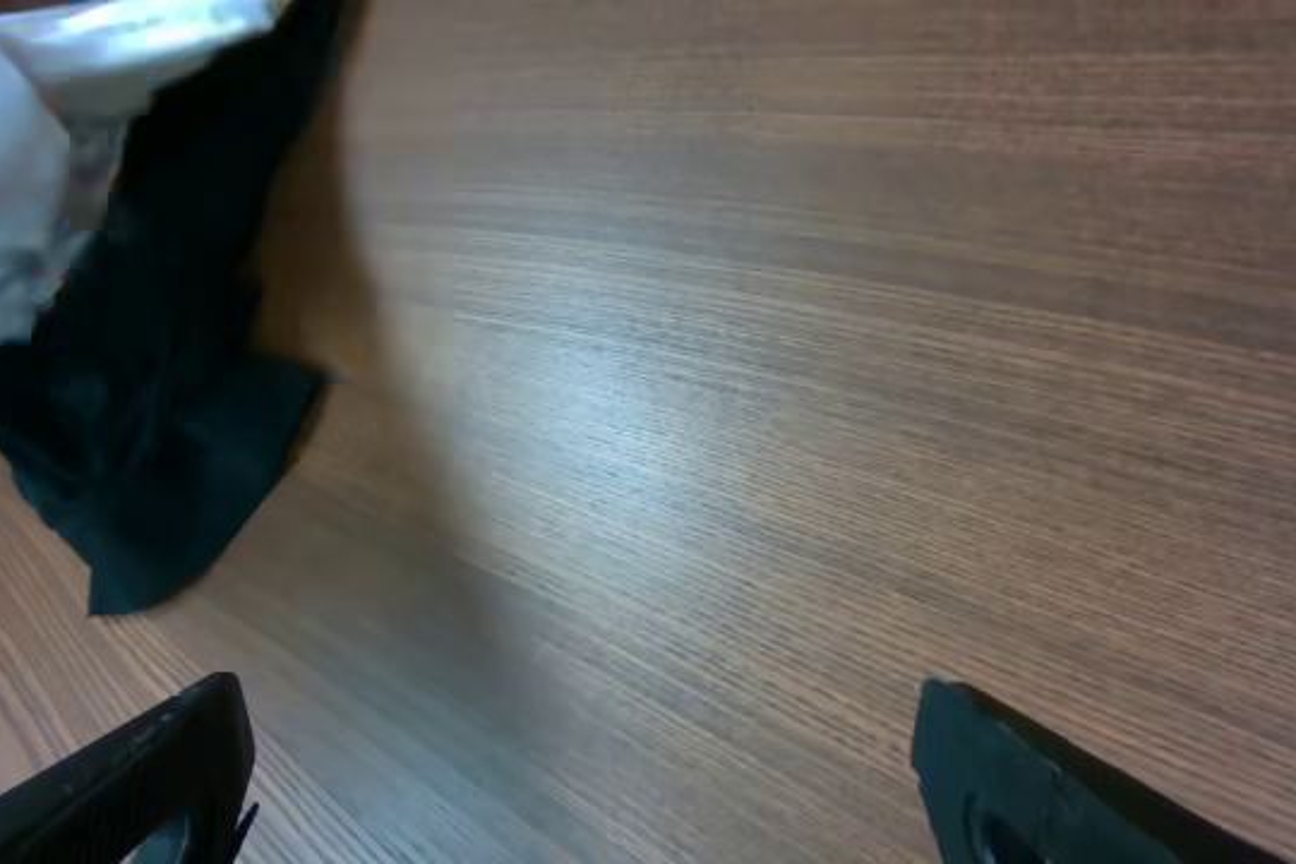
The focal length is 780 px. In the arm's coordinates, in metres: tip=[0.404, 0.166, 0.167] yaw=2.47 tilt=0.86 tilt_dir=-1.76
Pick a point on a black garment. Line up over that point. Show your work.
Black garment: at (145, 416)
Spot straight below the gripper: (869, 695)
Error right in the image ~ -0.357 m
Error up in the image ~ 0.136 m
Image right, in the arm's axes = (cos(yaw), sin(yaw)) = (cos(2.47), sin(2.47)) = (-0.783, 0.622)
Image up, in the arm's axes = (-sin(yaw), cos(yaw)) = (-0.622, -0.783)
Move = error right * image right + error up * image up = -0.357 * (-0.783, 0.622) + 0.136 * (-0.622, -0.783) = (0.195, -0.329) m
New position = tip + move = (0.404, 0.166) + (0.195, -0.329) = (0.599, -0.163) m
Distance to move = sqrt(0.195**2 + (-0.329)**2) = 0.382 m
Lined up to begin with (within 0.02 m)? 0.382 >= 0.02, so no
